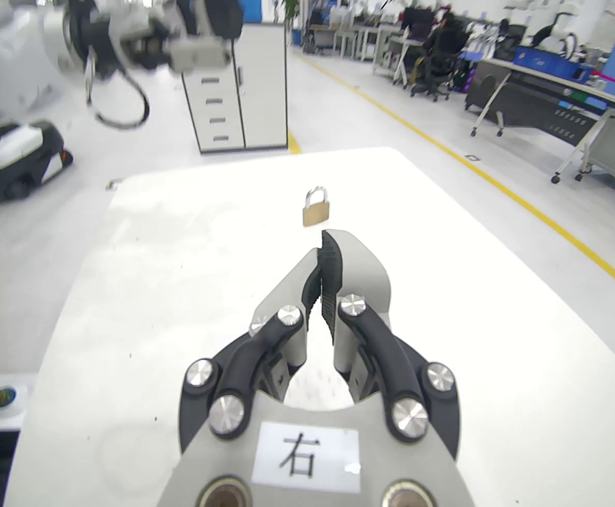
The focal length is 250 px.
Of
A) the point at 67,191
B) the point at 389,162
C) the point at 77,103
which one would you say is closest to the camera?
the point at 389,162

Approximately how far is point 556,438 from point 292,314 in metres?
0.28

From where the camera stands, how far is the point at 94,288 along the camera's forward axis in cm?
30.7

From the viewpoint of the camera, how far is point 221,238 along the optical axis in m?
0.37

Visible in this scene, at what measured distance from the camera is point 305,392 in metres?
0.22

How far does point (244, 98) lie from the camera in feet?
6.03

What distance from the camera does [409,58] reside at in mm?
4173

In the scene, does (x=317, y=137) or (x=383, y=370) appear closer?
(x=383, y=370)

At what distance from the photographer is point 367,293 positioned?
0.317ft

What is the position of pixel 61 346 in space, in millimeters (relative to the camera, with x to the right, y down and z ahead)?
(-268, 102, 254)

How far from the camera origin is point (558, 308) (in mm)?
280

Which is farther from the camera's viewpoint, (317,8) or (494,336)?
(317,8)

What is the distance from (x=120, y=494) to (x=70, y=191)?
2.46m

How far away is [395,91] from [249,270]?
16.583 feet

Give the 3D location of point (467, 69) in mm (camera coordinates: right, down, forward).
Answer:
(2877, -3291, 4068)

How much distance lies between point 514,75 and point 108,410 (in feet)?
12.47

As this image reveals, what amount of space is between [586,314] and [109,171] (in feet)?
11.03

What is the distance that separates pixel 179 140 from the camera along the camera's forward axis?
2434 mm

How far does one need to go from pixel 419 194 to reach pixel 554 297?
0.25 meters

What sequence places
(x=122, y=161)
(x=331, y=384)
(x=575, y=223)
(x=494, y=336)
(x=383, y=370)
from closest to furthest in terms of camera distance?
(x=383, y=370) → (x=331, y=384) → (x=494, y=336) → (x=575, y=223) → (x=122, y=161)

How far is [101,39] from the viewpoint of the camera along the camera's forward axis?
0.20 meters

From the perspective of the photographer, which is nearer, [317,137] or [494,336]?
[494,336]

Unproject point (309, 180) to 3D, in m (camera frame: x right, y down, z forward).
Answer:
(0.009, -0.143, 0.482)
